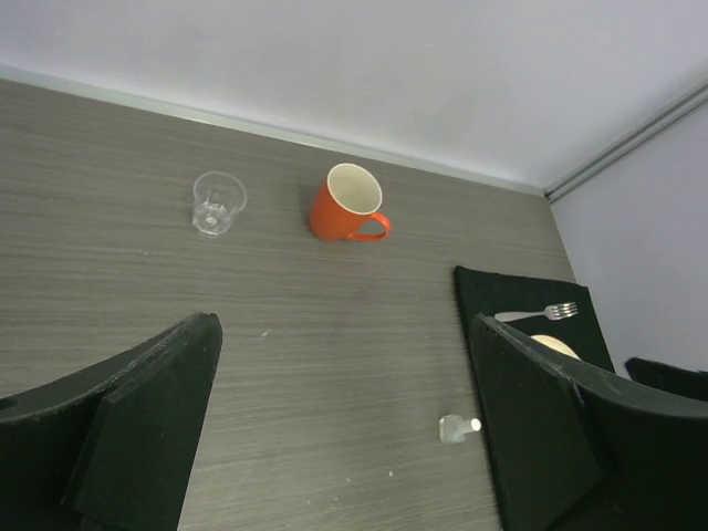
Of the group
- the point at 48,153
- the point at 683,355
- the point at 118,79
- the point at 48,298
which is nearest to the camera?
the point at 48,298

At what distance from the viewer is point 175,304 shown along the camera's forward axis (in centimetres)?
52.1

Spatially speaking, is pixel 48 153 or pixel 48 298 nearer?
pixel 48 298

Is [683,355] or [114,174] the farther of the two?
[683,355]

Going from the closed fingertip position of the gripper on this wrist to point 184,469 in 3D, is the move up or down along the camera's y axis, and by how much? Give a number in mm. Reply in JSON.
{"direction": "down", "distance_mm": 36}

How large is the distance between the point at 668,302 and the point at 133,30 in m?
0.964

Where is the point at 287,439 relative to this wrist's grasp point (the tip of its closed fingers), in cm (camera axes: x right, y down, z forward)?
(-7.7, 18.5, 36.2)

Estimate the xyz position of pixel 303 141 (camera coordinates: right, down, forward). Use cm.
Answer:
(-8.7, -21.5, 73.5)

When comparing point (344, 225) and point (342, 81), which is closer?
point (344, 225)

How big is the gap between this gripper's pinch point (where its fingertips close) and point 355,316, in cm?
47.9

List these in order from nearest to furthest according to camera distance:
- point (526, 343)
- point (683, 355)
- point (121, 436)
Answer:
point (121, 436) → point (526, 343) → point (683, 355)

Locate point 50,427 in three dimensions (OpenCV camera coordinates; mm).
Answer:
(-46, 24, 64)

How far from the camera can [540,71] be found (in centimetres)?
69.3

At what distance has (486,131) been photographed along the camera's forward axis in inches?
31.77

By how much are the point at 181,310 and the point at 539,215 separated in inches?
30.13

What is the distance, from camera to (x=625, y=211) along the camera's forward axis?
2.856ft

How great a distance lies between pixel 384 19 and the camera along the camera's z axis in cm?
57.7

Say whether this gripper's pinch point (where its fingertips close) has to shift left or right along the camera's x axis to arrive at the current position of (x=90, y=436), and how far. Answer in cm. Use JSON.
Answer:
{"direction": "left", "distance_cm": 4.2}

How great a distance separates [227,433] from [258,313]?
0.149 m

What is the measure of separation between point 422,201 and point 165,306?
47.6 cm

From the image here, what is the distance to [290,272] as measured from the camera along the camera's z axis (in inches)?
24.00

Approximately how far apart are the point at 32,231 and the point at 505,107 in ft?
2.379

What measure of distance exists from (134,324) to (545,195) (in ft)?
2.987

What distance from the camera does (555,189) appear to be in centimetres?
100.2

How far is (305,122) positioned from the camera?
730 mm

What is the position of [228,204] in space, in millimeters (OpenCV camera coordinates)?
(-160, -81, 550)

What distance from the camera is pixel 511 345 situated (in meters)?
0.111
